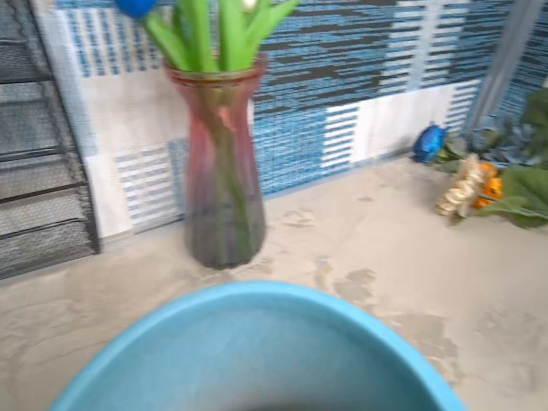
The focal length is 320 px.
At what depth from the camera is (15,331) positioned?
0.307 m

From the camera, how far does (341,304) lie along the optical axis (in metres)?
0.070

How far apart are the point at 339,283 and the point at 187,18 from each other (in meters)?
0.296

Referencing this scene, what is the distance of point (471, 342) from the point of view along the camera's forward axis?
32.7cm

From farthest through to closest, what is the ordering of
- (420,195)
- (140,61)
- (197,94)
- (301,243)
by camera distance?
(420,195) → (301,243) → (140,61) → (197,94)

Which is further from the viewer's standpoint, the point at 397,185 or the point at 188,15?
the point at 397,185

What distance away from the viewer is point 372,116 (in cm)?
60.4

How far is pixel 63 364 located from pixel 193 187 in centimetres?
20.0

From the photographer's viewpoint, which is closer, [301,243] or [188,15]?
[188,15]

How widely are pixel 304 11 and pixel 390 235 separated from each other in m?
0.309

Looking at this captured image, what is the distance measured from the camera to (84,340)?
0.304 m

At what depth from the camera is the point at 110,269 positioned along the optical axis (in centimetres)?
37.9

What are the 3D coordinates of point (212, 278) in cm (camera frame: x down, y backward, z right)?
(8.2, -37.7, -7.5)

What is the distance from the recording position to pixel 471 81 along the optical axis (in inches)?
27.54

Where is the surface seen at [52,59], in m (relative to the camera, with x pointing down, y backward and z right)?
(-0.141, -0.325, -0.230)

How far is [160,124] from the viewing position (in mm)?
413

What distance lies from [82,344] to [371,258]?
1.121 feet

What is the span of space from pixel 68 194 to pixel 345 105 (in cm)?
43.9

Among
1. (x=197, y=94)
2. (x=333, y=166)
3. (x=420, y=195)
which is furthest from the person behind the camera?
(x=333, y=166)

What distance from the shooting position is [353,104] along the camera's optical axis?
22.28 inches

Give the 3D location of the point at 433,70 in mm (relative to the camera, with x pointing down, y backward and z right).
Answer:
(-238, -626, 301)

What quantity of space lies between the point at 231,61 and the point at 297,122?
244 millimetres

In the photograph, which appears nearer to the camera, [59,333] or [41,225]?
[59,333]
